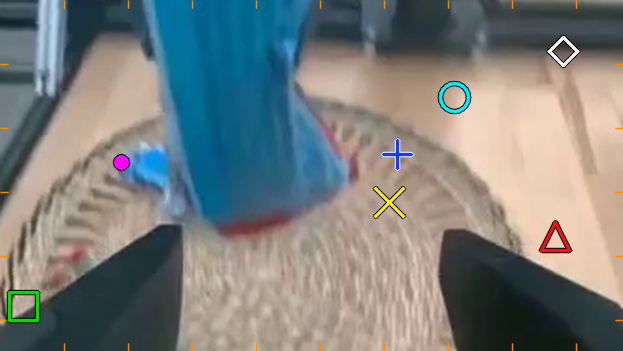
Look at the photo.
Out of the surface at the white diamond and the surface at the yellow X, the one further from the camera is the surface at the white diamond.
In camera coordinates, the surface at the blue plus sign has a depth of 52.4 centimeters.
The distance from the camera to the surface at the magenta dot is 50.6 centimeters.
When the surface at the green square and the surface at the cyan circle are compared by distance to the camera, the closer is the surface at the green square.
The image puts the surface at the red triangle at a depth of 47.3 centimeters.
